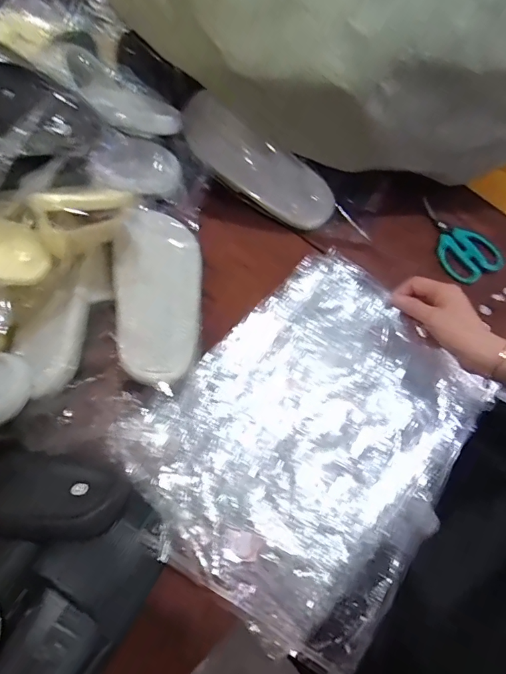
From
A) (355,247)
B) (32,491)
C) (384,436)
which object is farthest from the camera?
(355,247)

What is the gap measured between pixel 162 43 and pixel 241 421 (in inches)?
20.10

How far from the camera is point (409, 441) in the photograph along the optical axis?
1.621ft

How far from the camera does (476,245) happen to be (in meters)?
0.625

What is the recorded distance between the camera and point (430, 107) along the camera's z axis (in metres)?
0.483

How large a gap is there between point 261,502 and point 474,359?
282 millimetres

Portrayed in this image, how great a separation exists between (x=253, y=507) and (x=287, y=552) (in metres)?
0.060

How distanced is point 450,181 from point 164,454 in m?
0.570

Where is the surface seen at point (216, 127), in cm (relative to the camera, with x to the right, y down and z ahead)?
(-5.7, -32.7, 66.4)

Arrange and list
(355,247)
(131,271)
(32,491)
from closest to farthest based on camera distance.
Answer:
(32,491), (131,271), (355,247)

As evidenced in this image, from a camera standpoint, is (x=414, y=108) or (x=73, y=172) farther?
(x=73, y=172)

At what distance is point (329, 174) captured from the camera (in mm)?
645

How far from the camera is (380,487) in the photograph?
0.483 metres

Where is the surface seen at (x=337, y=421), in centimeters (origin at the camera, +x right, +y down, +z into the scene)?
(10.6, 10.5, 52.1)

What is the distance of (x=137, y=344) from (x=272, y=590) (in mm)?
305

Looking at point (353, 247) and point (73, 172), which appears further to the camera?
point (353, 247)

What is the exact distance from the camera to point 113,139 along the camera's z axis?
0.591m

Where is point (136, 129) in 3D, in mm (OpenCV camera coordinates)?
(-162, -288, 594)

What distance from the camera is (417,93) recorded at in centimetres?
47.5

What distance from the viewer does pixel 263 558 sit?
455 millimetres

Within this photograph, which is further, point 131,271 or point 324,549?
point 131,271

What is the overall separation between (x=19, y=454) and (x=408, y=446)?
1.436 feet

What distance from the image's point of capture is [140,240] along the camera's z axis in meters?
0.594
